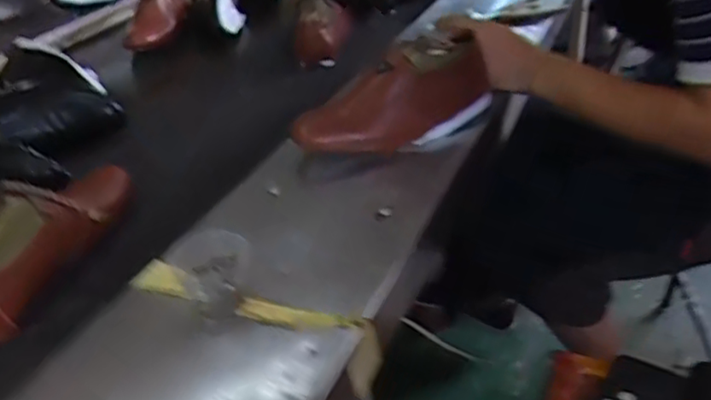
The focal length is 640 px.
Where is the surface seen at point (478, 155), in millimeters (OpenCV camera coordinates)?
(158, -58, 814)

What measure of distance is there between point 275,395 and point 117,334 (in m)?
0.170

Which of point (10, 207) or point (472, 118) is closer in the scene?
point (10, 207)

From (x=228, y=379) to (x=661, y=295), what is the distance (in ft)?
3.425

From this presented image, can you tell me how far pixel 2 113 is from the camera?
0.885 m

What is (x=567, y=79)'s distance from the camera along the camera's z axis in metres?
0.790

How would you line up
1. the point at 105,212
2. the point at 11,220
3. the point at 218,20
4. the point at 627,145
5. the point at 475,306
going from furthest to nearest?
the point at 475,306 → the point at 218,20 → the point at 627,145 → the point at 105,212 → the point at 11,220

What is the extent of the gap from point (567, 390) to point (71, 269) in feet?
1.841

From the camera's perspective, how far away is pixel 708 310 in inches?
50.63

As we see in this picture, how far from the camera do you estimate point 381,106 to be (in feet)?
2.419

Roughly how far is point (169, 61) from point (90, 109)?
0.513 meters

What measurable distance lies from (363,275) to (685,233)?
48.7 centimetres

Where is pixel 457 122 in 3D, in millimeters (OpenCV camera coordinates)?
(127, -96, 785)

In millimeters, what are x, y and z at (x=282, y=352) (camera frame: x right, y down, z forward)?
(-57, 118, 496)

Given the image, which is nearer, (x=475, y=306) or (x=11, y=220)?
(x=11, y=220)

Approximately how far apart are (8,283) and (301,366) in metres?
0.305

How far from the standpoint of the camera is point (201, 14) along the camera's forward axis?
1244mm

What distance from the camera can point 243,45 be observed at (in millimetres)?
1217

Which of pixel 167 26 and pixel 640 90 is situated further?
pixel 167 26

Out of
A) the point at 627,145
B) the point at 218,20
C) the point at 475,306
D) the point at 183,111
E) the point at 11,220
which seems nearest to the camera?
the point at 11,220

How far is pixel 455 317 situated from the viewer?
1.395m

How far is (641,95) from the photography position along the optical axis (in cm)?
77.1

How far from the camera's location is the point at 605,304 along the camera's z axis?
0.995 metres
